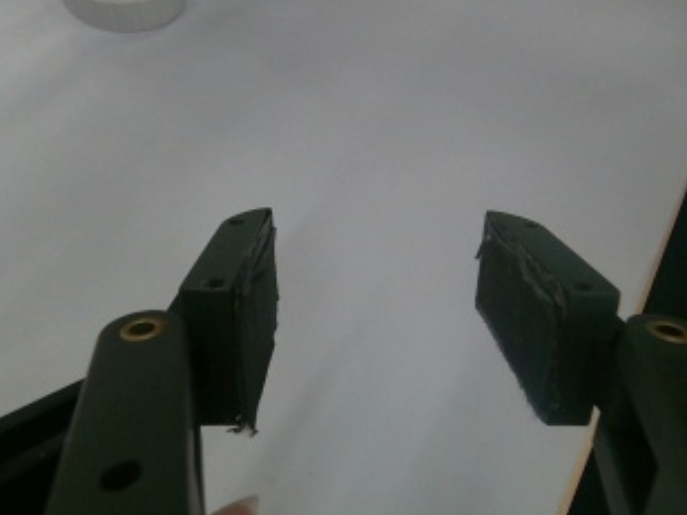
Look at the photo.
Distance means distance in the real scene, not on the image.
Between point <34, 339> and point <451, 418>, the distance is 5.8 inches.
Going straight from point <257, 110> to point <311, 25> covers 2.6 inches.
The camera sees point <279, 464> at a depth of 6.3 inches.
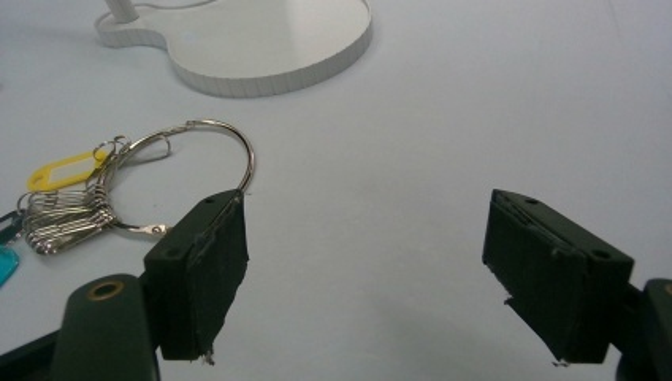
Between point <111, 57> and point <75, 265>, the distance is 8.3 inches.
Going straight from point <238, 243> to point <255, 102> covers 6.7 inches.
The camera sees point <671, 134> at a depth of 7.3 inches.
